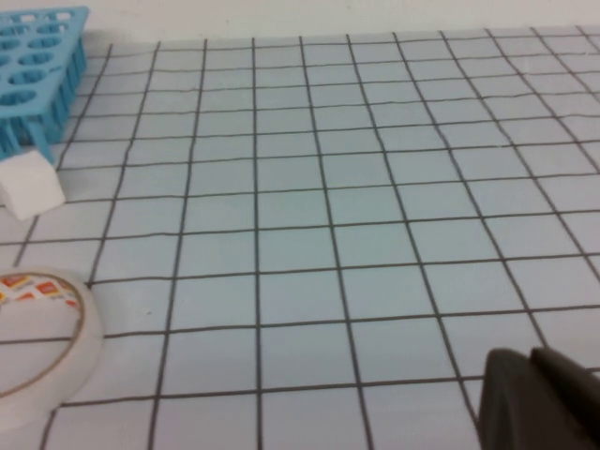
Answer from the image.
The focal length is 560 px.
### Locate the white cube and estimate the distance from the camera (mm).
(31, 183), 339 mm

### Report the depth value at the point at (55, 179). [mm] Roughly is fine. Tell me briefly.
347 mm from the camera.

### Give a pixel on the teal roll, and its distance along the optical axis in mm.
I can't spot any teal roll.

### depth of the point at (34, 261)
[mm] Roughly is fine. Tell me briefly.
It's roughly 320 mm from the lens.

